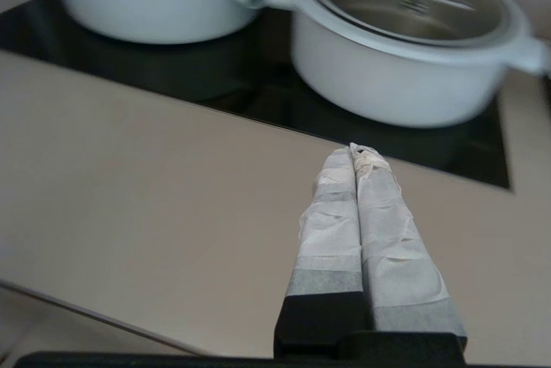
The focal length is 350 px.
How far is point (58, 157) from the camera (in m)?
0.37
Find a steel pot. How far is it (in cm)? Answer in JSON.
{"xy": [413, 78], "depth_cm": 39.6}
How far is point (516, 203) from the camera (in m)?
0.39
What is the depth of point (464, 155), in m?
0.43
